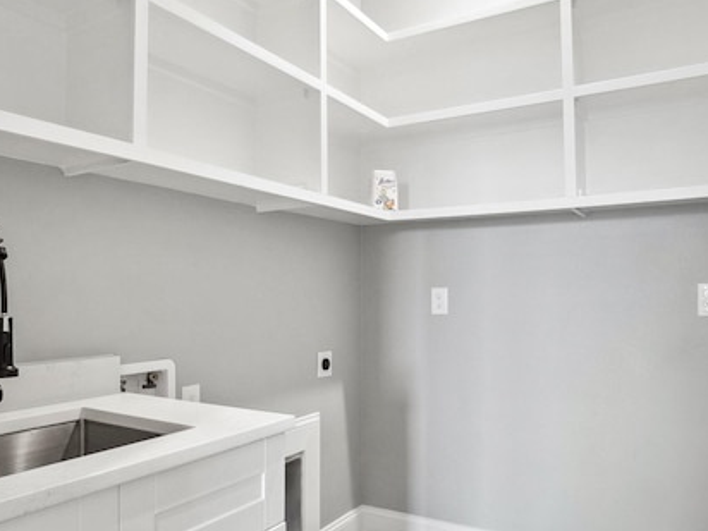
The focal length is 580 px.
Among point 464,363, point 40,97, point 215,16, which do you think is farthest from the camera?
point 464,363

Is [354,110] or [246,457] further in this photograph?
[354,110]

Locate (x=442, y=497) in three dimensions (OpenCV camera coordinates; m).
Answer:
(0.41, 1.07, 2.63)

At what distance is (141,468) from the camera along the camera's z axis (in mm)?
982

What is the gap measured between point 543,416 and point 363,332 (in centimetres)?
92

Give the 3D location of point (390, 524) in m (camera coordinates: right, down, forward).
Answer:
(0.18, 1.24, 2.72)

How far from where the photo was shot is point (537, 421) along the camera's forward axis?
2451 mm

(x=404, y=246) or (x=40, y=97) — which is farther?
(x=404, y=246)

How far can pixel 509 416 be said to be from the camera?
8.22 feet

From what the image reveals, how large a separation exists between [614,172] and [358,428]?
1.62 metres

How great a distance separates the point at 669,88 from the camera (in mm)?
2202

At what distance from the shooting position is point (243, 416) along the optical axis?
1340 millimetres

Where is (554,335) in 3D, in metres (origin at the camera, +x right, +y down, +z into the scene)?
(0.83, 0.30, 2.44)

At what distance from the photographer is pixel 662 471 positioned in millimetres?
2221

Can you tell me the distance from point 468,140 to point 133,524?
2184 millimetres

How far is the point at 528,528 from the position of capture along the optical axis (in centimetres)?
244

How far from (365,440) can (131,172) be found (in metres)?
1.81

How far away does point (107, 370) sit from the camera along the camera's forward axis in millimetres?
1546

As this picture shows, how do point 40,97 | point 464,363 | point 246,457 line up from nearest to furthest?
point 246,457 → point 40,97 → point 464,363

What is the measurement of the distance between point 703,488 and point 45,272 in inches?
92.4

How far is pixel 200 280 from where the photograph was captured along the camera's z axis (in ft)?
6.43

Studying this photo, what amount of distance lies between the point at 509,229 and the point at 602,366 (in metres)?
0.68
